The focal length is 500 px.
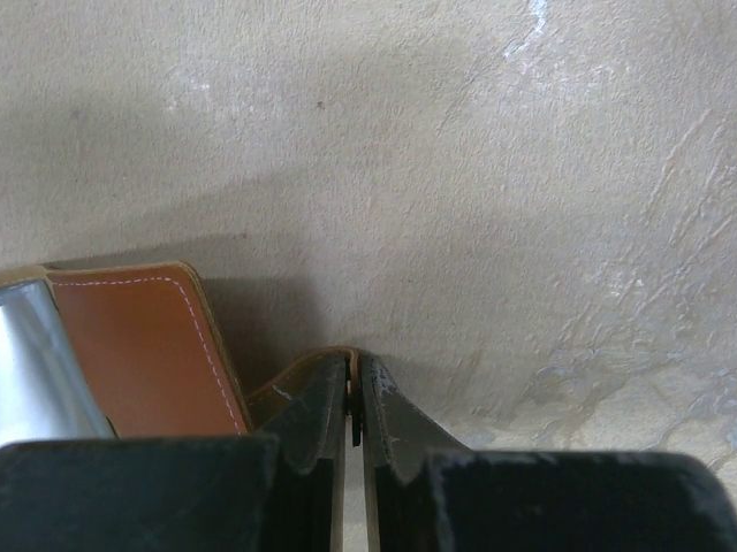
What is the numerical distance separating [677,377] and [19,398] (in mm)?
199

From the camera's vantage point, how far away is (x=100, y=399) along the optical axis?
146mm

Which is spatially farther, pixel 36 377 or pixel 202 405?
pixel 36 377

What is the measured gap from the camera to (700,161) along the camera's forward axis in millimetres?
126

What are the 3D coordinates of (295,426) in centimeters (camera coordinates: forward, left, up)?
(8.8, 1.3, -2.7)

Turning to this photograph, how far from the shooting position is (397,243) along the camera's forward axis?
0.14m

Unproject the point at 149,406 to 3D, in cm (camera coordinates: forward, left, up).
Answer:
(13.4, 6.0, -3.5)

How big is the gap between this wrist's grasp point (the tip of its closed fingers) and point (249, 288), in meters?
0.04

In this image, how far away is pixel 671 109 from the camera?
0.12 m

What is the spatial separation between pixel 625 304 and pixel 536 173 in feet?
0.15

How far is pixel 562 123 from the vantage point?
0.13m

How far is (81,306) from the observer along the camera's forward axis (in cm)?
13.7

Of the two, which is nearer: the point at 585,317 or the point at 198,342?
the point at 198,342

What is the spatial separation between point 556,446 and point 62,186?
6.57 inches

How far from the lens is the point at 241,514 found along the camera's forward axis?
0.03 meters

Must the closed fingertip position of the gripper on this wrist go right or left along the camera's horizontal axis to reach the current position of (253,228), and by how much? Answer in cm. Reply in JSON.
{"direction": "left", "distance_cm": 2.9}

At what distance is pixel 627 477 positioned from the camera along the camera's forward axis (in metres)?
0.03

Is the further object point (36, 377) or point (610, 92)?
point (36, 377)

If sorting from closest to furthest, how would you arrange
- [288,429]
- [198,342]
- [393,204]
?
[288,429] < [198,342] < [393,204]

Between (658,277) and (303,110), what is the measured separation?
10.5cm

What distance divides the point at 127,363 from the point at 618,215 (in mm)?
137

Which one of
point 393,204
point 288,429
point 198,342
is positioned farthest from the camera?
point 393,204

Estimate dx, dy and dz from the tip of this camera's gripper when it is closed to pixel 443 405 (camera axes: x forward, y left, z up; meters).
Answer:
(0.006, -0.027, -0.012)

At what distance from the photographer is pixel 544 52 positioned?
0.400 ft

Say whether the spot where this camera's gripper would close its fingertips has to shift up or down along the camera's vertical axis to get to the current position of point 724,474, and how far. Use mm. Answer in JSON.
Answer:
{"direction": "down", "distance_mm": 33}

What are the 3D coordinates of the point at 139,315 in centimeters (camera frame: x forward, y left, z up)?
(12.3, 5.7, -1.0)
